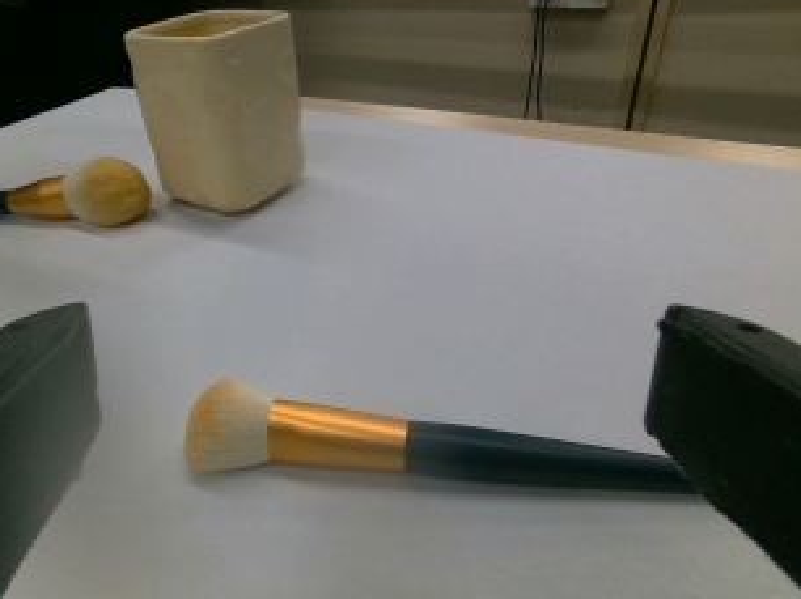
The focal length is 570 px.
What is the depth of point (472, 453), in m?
0.180
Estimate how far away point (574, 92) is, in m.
1.389
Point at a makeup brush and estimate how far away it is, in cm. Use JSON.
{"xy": [252, 430], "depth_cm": 18.9}
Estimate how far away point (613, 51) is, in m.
1.304
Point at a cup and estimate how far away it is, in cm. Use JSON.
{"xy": [213, 56], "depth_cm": 30.4}
